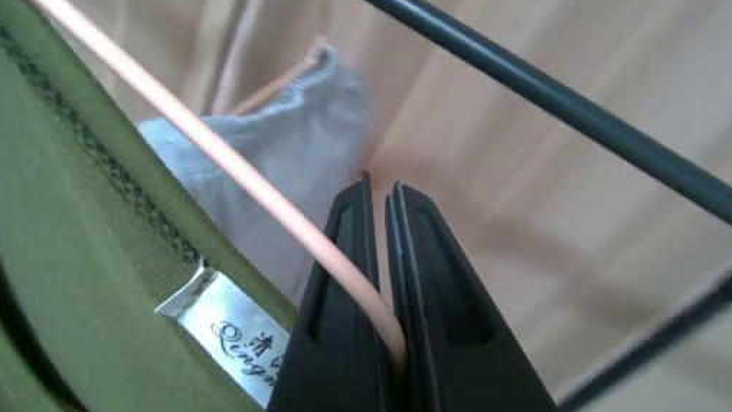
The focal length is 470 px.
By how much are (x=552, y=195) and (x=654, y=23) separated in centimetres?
23.8

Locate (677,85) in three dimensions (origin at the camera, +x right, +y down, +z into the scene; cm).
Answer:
(36.0, -13.9, 55.5)

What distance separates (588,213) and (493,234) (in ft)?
0.445

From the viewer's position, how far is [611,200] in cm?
64.6

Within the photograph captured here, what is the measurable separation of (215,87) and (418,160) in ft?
1.141

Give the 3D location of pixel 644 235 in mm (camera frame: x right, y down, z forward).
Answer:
(382, 41, 653)

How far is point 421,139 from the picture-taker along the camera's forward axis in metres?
0.691

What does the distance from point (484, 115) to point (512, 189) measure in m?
0.117

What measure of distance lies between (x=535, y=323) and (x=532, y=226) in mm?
182

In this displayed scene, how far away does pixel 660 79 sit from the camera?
55.7cm

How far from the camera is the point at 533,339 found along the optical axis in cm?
80.6

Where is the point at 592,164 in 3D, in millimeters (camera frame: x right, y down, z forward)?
(299, -54, 630)

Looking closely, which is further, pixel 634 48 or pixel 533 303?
pixel 533 303

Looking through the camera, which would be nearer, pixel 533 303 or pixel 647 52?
pixel 647 52

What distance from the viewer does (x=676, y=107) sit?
1.859 ft

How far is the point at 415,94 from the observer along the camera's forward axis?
2.162 feet

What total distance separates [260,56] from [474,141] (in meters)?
0.340

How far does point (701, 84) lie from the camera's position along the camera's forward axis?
547 mm

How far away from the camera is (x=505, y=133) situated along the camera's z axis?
2.122ft

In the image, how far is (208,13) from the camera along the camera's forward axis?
0.690 metres
